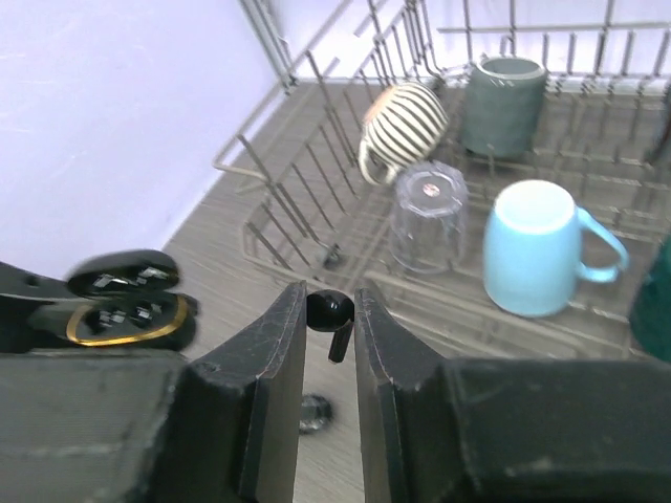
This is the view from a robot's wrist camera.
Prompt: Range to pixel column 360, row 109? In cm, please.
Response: 71.2

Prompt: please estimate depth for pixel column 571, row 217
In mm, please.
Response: 306

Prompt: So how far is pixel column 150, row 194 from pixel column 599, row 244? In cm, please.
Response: 67.2

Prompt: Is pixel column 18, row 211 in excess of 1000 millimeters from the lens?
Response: no

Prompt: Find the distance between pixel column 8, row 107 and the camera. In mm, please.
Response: 530

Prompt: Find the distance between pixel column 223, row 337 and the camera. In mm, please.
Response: 530

